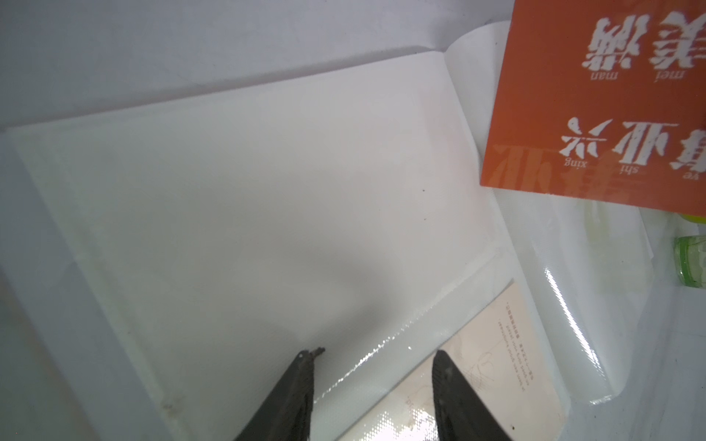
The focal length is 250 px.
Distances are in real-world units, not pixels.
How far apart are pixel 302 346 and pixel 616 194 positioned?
0.17 meters

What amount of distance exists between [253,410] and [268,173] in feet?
0.27

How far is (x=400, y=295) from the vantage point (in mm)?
117

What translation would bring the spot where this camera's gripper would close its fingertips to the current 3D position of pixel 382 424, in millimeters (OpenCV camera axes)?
(8, 33, 12)

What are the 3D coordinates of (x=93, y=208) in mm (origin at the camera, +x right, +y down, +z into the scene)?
(-82, -4, 75)

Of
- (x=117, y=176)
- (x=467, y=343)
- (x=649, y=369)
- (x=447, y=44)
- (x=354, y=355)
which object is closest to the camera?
(x=117, y=176)

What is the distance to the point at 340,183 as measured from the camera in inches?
4.33

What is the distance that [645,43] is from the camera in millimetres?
109

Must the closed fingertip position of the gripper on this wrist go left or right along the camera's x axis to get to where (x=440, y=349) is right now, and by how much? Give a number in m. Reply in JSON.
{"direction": "right", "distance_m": 0.037}

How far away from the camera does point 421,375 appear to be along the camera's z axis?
0.12 metres

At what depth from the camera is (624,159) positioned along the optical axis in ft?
0.40

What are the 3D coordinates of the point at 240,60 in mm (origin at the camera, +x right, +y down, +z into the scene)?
(-50, -61, 100)

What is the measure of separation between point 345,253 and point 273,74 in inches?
3.08

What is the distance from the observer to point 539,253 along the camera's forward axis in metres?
0.16

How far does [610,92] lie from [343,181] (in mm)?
133

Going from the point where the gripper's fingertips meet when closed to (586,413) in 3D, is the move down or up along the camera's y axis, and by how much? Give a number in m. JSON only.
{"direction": "down", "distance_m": 0.088}

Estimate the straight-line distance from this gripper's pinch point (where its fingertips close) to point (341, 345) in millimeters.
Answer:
13

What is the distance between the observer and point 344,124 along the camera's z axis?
113mm

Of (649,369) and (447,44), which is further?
(649,369)

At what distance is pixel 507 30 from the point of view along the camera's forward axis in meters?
0.15

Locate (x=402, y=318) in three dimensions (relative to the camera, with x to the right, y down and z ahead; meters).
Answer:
(0.018, 0.043, 0.116)

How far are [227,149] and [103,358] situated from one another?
0.234ft

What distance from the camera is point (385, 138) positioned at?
0.401ft

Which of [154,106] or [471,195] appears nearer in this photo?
[154,106]

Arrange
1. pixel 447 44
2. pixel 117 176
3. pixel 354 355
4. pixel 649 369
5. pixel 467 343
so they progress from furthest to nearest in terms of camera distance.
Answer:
pixel 649 369, pixel 447 44, pixel 467 343, pixel 354 355, pixel 117 176

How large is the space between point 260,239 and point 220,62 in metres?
0.07
